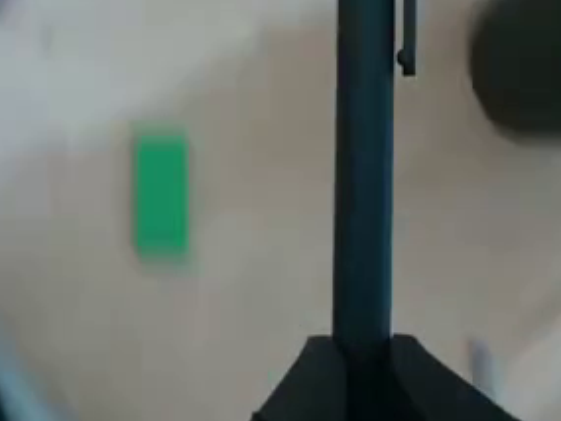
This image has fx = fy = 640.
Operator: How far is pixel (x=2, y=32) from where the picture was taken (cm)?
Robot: That's 23.5 cm.
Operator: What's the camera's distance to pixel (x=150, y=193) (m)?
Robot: Looks like 0.253 m.
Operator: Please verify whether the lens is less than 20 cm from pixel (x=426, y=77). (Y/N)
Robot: N
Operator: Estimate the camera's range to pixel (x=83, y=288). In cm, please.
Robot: It's about 24.3 cm away.
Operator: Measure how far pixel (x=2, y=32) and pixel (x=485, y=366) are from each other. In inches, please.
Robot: Best guess: 10.4 in.
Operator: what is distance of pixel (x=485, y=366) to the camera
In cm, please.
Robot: Around 31.9 cm.
